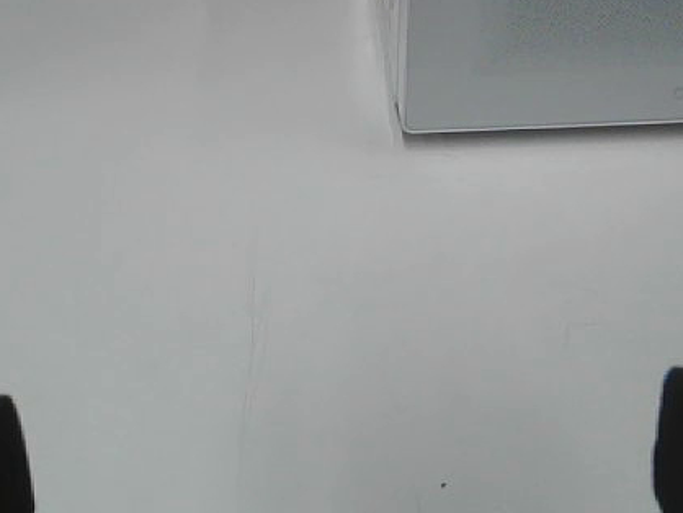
Distance from camera to the point at column 203, row 405: does it exceed 20 cm? Yes.
How much distance separates the camera from the point at column 124, row 172? 52.0 cm, roughly.
How much distance lies between the point at column 373, row 170 and the point at column 90, row 419, point to point? Somewhere around 22.6 cm.
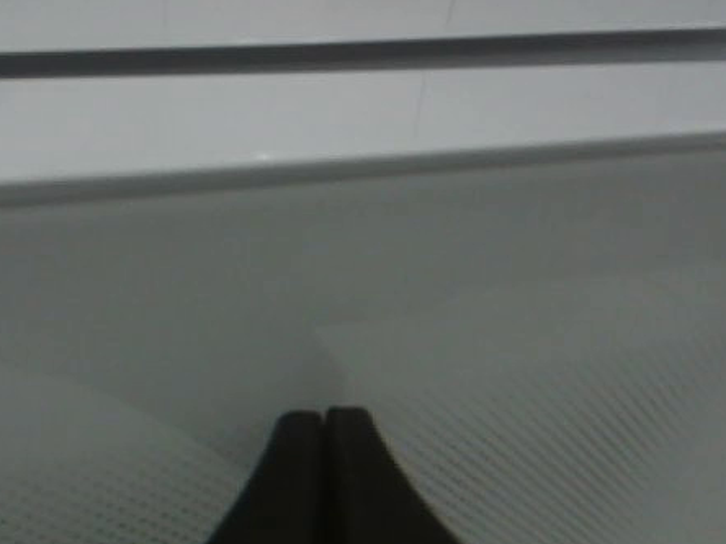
Distance from camera to the point at column 386, row 526: does it exceed 4 cm? Yes.
How much distance separates the camera from the point at column 489, row 490? 14.7 cm, roughly.
How much distance lies between the point at column 672, row 307 and the point at column 425, row 474, point to point? Somewhere around 5.1 cm.
